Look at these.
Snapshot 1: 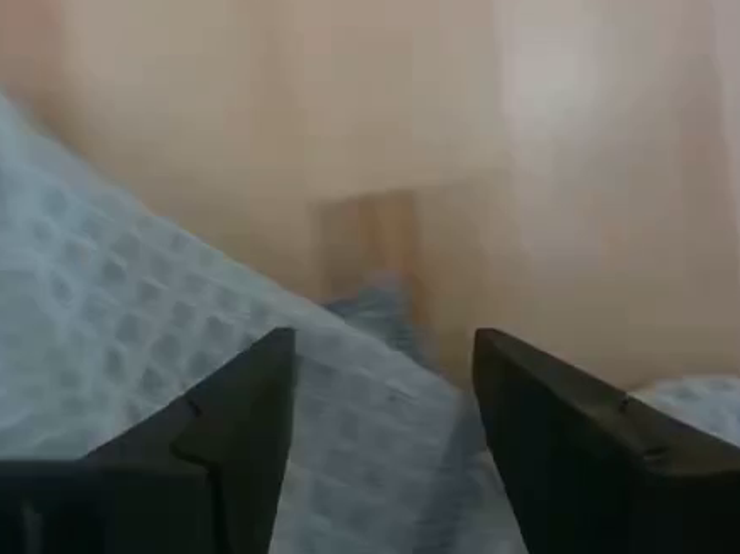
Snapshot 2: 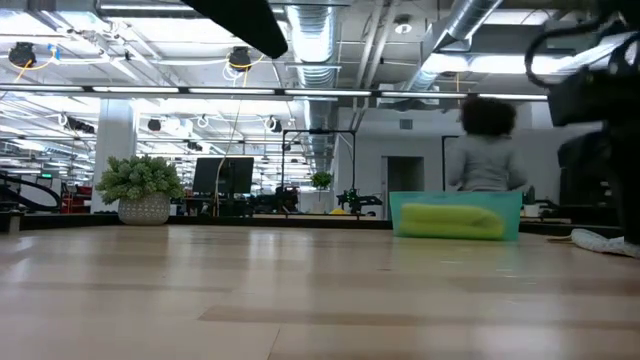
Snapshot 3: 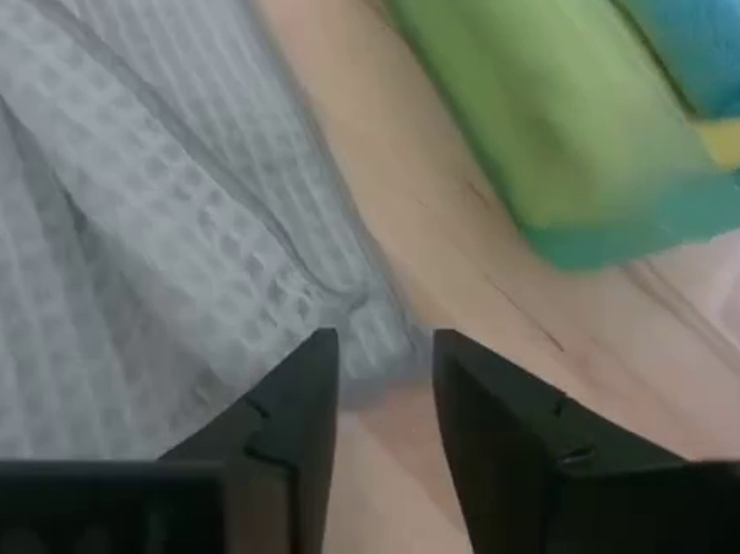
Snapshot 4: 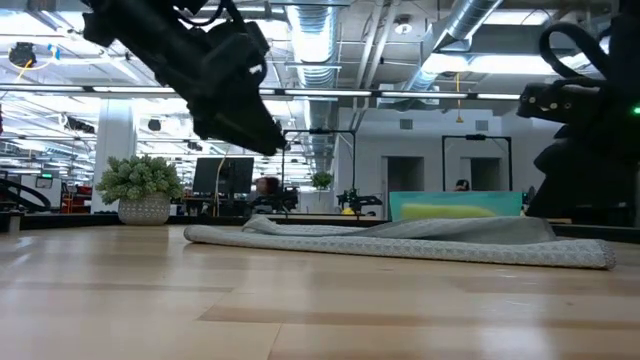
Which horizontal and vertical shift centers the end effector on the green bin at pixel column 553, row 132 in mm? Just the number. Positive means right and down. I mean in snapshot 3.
[+54, -32]
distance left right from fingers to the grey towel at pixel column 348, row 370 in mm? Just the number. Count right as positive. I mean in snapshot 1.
-8
